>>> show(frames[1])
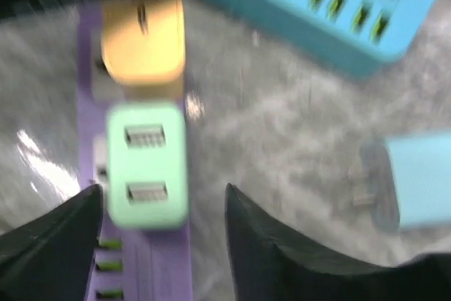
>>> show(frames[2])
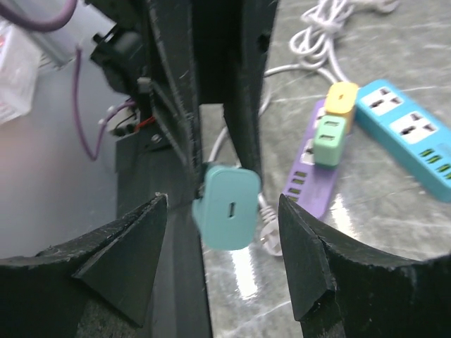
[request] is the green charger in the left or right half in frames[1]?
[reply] Left.
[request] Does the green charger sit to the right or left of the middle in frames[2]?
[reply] Right.
